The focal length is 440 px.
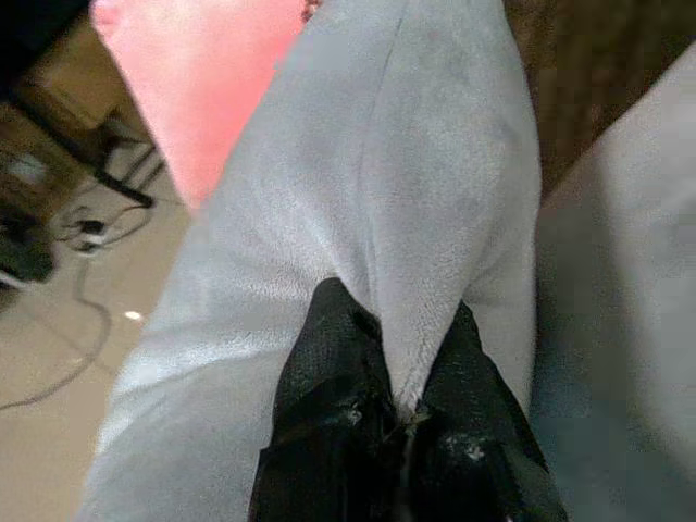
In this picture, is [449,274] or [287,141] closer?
[449,274]

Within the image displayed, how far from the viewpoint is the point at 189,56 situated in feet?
1.349

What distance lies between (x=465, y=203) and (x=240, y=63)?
0.387 metres

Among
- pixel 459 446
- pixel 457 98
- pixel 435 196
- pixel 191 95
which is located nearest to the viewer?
pixel 459 446

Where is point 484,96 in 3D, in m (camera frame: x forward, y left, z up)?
(0.107, -0.033, 0.038)

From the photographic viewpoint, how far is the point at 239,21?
0.401 m

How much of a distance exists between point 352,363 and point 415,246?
22 millimetres

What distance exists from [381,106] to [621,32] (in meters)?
0.305

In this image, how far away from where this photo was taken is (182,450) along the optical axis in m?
0.090

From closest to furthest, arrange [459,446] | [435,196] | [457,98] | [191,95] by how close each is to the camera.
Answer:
[459,446] < [435,196] < [457,98] < [191,95]

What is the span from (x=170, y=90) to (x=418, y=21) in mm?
369

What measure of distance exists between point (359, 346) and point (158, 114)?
45.0 cm

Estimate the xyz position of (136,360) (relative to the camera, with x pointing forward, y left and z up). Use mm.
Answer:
(132, 63, -31)

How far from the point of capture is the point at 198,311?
124 mm

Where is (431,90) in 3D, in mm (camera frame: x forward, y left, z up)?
(106, -20, 40)

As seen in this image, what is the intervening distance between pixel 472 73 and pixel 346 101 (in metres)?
0.033

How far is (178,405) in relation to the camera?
0.341ft

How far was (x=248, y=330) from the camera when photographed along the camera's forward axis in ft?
0.366

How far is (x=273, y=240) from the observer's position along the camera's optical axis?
0.380 feet

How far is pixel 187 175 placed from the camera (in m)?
0.465

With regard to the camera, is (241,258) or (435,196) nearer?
(435,196)

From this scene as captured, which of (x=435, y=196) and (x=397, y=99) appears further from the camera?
(x=397, y=99)

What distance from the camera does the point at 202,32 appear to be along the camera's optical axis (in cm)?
40.6
